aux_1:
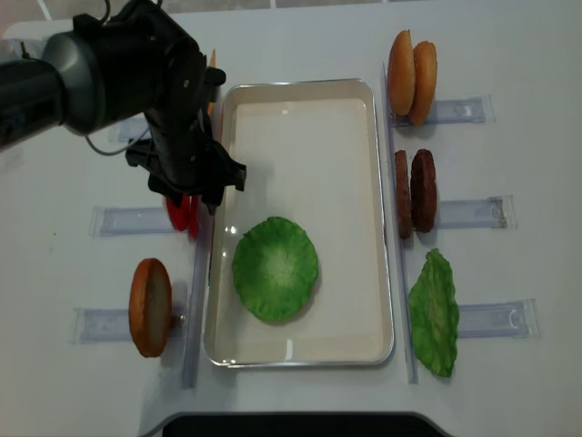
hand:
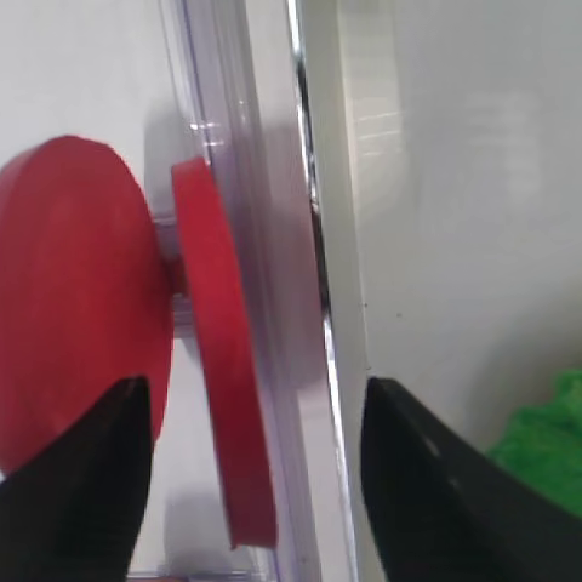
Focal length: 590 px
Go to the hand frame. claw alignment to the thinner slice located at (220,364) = left 6 mm, then up 20 mm
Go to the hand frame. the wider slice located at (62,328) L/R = left
